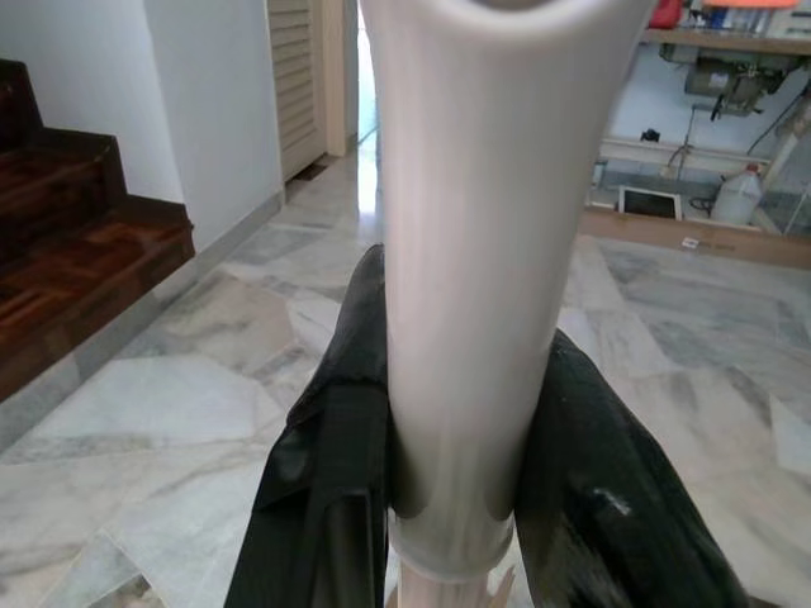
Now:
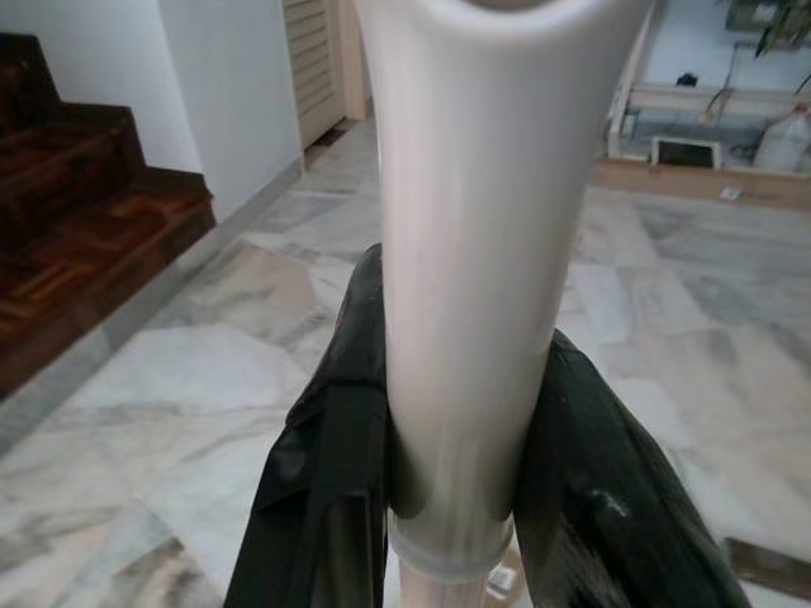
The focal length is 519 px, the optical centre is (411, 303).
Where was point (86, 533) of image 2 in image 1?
[45, 572]
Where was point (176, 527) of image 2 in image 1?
[143, 565]
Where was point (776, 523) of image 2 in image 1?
[735, 563]
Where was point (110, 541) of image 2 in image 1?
[71, 580]
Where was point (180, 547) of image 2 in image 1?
[146, 587]
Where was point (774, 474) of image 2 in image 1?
[733, 514]
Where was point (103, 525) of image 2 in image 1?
[64, 563]
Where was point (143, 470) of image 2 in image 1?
[110, 504]
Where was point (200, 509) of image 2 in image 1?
[169, 546]
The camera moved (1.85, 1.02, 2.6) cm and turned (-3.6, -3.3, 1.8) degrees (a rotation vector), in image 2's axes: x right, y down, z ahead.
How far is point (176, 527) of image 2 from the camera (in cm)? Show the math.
Match in image 1: (143, 565)
Lens distortion: small
Corrected for the turn = (143, 565) rotated by (3.6, 3.3, -1.8) degrees = (194, 526)
Shift in x = 194 − 176 = 18 px
Pixels from centre = 194 − 411 = -217 px
Depth = (focal length × move right − pixels from centre × move ahead) ÷ shift = (519 × 1.85 − (-217) × 2.6) ÷ 18 = (960.15 − (-564.2)) ÷ 18 = 1524.35 ÷ 18 = 84.7 cm
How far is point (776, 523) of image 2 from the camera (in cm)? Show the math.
Match in image 1: (735, 563)
Lens distortion: small
Corrected for the turn = (735, 563) rotated by (3.6, 3.3, -1.8) degrees = (776, 522)
Shift in y = 522 − 523 = -1 px, too small to triangulate
Estimated depth ≈ 85.2 cm
